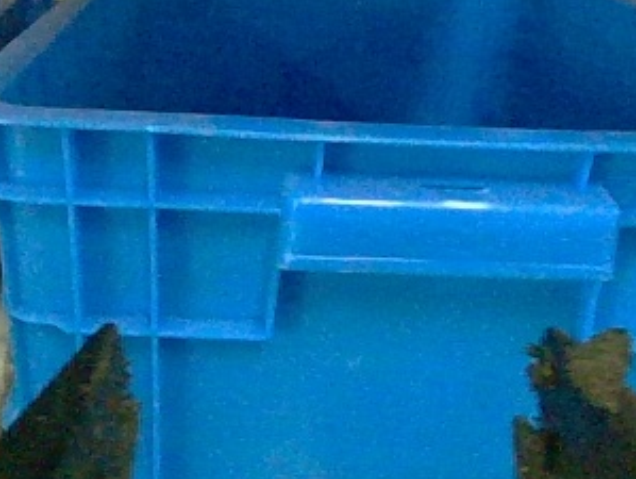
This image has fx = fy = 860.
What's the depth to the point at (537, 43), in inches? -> It's 24.5 in away.
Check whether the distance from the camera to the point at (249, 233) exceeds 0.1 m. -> Yes.
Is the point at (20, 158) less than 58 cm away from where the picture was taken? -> Yes.
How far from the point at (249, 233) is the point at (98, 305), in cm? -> I'd say 5.9 cm.
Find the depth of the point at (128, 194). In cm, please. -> About 26.7 cm from the camera.
